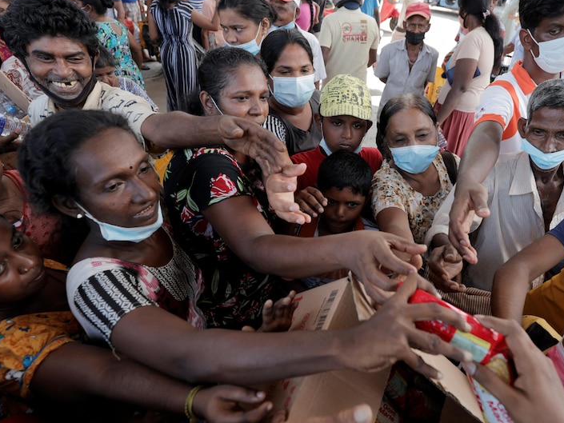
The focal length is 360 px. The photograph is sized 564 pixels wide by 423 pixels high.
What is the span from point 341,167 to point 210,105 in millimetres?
694

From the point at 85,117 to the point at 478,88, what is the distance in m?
3.42

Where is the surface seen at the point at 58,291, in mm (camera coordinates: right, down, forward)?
(-826, 295, 1369)

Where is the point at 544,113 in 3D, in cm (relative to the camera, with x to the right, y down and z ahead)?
(120, -45, 157)

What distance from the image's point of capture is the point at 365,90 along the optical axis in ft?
6.89

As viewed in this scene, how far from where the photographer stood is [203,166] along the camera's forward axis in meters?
1.24

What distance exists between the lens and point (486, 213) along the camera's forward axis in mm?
1290

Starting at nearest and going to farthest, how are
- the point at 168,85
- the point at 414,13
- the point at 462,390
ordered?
1. the point at 462,390
2. the point at 414,13
3. the point at 168,85

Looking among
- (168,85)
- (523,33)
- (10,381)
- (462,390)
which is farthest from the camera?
(168,85)

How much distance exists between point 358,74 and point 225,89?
3.17m

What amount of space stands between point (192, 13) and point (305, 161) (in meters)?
3.41

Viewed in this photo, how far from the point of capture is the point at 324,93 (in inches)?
83.6

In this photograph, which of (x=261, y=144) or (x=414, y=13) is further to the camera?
(x=414, y=13)

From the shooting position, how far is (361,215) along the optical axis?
1.97m

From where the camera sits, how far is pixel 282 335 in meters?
0.85

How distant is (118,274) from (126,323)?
0.18 m

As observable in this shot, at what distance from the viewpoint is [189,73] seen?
424 cm

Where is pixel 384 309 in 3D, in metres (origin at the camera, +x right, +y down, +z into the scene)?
(0.22, 0.21, 0.77)

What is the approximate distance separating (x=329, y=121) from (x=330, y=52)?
2.51 metres

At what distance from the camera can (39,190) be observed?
1.16 meters

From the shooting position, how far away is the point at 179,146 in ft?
4.67

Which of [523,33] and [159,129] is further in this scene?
[523,33]

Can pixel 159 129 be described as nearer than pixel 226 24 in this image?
Yes
